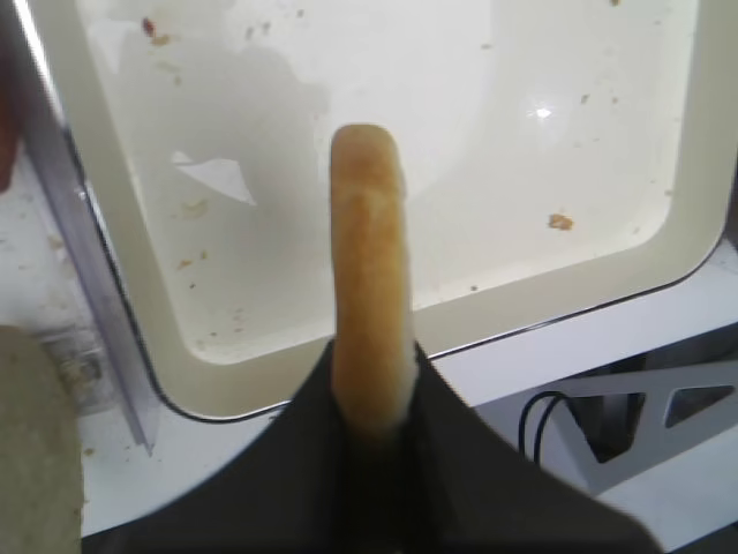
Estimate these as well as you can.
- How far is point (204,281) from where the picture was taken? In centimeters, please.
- The camera is 22.2 centimeters from point (204,281).
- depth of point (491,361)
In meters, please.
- Close to 0.287 meters.
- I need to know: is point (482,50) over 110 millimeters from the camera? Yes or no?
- Yes.
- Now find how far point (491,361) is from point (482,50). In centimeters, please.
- Roughly 15.2 centimeters.
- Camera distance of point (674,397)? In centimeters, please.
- 44.1 centimeters or so.
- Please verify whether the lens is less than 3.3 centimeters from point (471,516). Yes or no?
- No.
